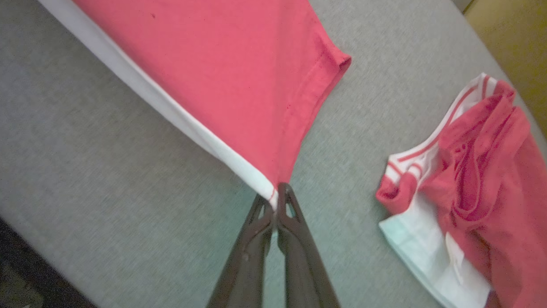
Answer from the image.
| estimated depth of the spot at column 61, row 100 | 13.4 centimetres |
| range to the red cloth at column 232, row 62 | 14.7 centimetres |
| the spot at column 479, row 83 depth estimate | 20.0 centimetres |
